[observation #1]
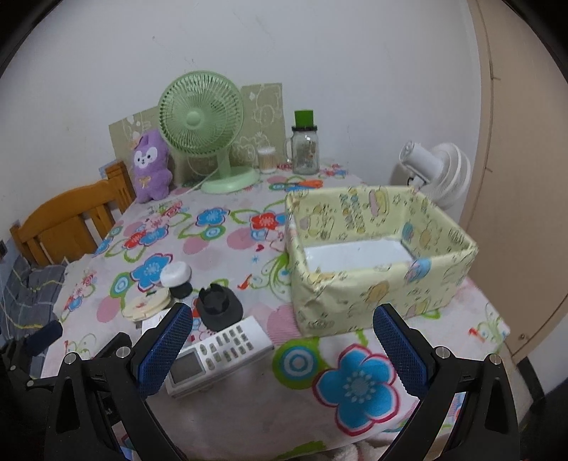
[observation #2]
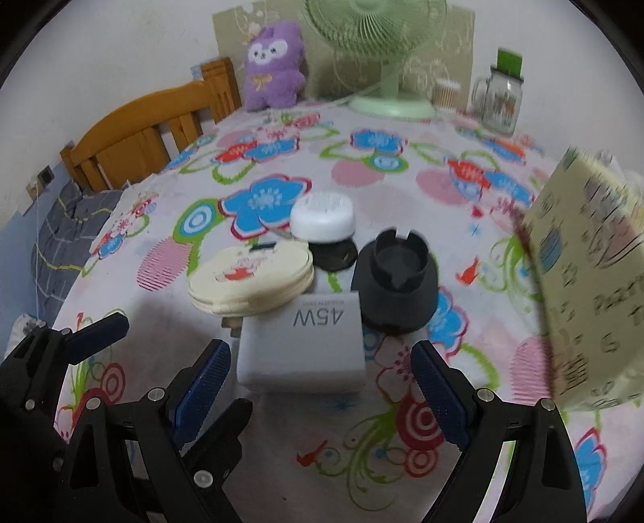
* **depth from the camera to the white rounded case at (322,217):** 15.5 centimetres
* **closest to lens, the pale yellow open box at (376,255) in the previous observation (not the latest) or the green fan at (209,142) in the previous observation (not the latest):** the pale yellow open box
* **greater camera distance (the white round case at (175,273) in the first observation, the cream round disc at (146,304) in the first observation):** the white round case
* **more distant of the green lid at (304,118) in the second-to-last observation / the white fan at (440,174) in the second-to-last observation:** the white fan
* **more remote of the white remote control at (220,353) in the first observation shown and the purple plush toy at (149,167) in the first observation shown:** the purple plush toy
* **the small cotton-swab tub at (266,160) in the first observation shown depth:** 62.0 centimetres
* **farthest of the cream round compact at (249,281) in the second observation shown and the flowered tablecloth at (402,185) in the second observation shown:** the flowered tablecloth
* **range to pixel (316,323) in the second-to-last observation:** 18.8 centimetres
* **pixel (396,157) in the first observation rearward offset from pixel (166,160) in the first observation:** 20.0 centimetres
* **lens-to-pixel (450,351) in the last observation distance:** 11.9 centimetres
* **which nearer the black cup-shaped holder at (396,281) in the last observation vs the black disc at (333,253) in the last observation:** the black cup-shaped holder
